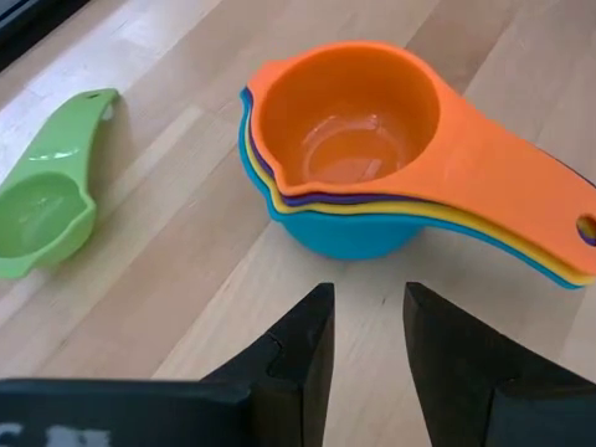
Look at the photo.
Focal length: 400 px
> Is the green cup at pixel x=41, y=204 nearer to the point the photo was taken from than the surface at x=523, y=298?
No
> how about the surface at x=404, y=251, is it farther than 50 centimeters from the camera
No
